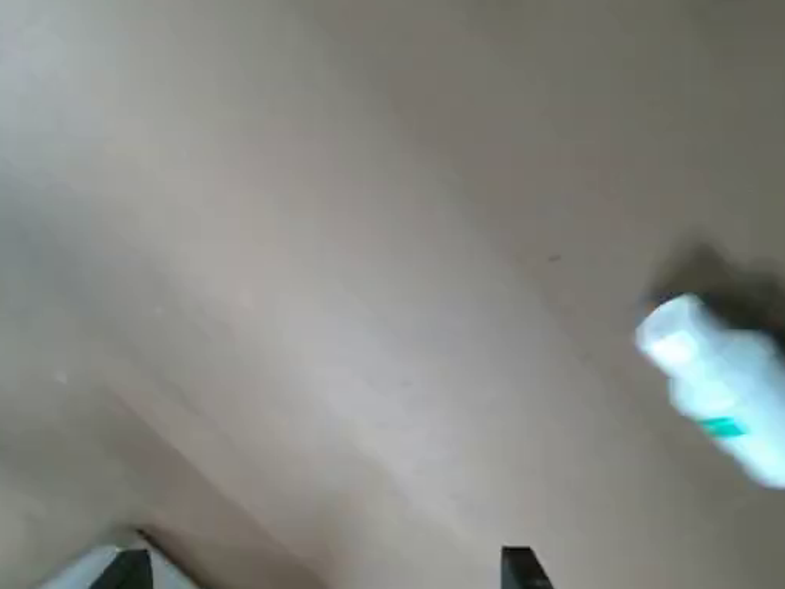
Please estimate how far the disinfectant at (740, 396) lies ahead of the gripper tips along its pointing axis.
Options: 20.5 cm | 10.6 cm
10.6 cm
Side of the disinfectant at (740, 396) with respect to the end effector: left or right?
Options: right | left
right
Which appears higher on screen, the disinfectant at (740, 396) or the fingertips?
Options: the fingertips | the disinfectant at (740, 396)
the disinfectant at (740, 396)
